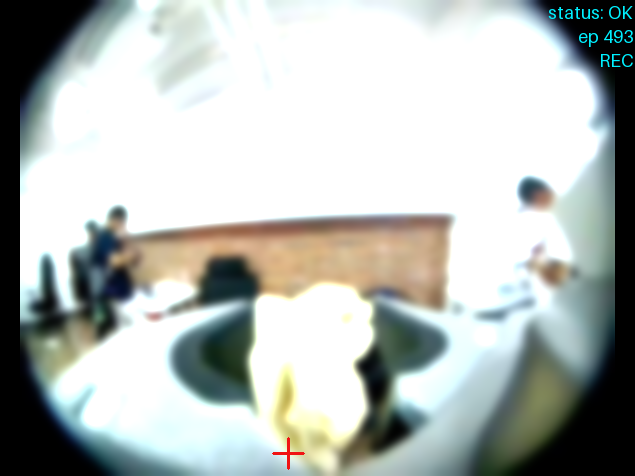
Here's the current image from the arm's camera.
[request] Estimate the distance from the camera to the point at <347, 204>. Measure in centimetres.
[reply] 106.1
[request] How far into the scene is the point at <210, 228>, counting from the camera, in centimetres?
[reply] 120.4
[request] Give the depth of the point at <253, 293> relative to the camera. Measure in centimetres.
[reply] 109.6
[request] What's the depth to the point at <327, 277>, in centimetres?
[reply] 115.8
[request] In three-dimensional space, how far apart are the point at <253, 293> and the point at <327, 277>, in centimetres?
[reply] 64.7
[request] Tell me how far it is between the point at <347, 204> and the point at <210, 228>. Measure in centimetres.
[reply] 132.5
